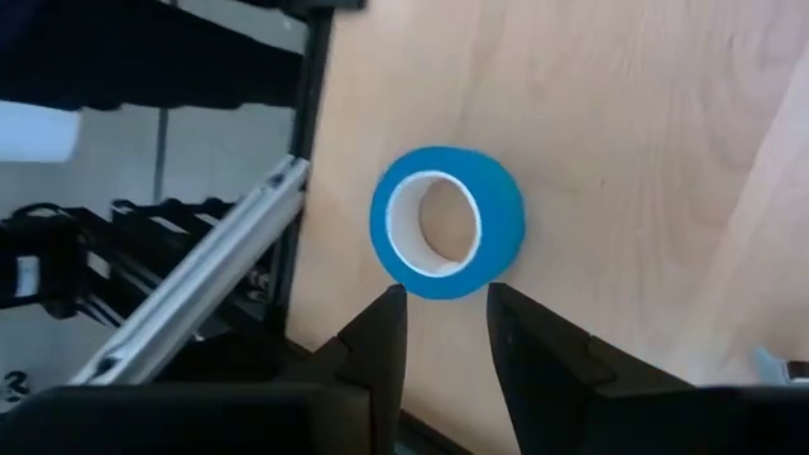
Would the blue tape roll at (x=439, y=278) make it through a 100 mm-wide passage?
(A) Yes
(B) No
(A) Yes
